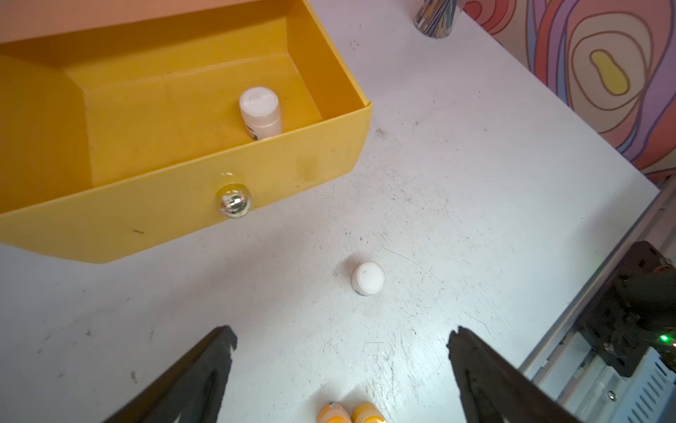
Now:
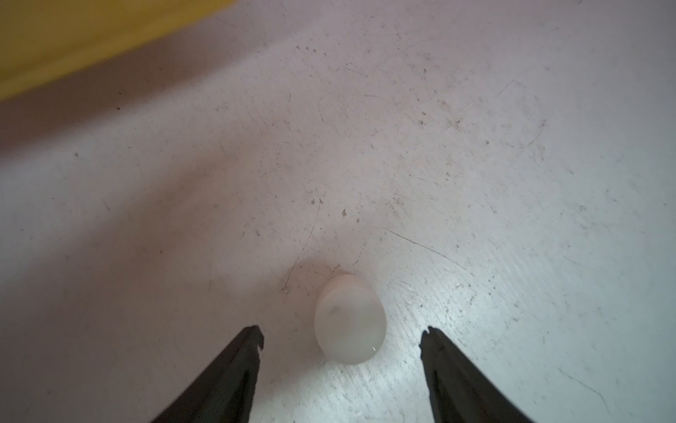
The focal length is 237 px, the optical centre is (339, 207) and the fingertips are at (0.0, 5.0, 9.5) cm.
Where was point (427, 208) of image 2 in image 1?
[398, 237]
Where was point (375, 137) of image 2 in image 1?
[373, 205]
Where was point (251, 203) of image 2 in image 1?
[317, 234]
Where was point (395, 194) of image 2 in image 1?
[384, 230]
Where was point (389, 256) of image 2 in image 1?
[383, 258]
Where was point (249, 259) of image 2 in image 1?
[317, 259]
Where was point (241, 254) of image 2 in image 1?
[313, 257]
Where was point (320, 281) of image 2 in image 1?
[351, 270]
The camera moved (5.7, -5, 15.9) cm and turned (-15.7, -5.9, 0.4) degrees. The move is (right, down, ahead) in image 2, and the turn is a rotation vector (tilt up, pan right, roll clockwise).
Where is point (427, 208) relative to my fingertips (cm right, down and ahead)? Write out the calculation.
In image 1: (398, 237)
Lens distortion: small, but non-square pixels can throw off triangulation
Depth by eye ≈ 14.8 cm
Right of the camera = (x − centre x) × depth / focal length = (427 − 339) × 14.8 / 237 = 5.5 cm
Down from the camera = (y − centre y) × depth / focal length = (208 − 207) × 14.8 / 237 = 0.1 cm
Offset = (right, down, depth) − fingertips = (5.5, 0.1, 14.8) − (0.0, 5.0, 9.5) = (5.5, -4.9, 5.3) cm
Between the fingers? no
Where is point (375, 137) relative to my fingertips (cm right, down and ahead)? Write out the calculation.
In image 1: (373, 205)
Lens distortion: small
With the camera's turn undone = (373, 205) rotated by (15.7, 5.9, -0.4) degrees = (400, 137)
Shift in x = 400 − 375 = 25 px
Pixels from centre = 400 − 339 = 61 px
Depth = (focal length × move right − pixels from centre × move ahead) / shift = (237 × 5.7 − 61 × 15.9) / 25 = (1350.9 − 969.9) / 25 = 381 / 25 = 15.2 cm
Right of the camera ≈ 2.3 cm
Down from the camera ≈ -4.2 cm
Offset = (right, down, depth) − fingertips = (2.3, -4.2, 15.2) − (0.0, 5.0, 9.5) = (2.3, -9.2, 5.7) cm
Between the fingers? no
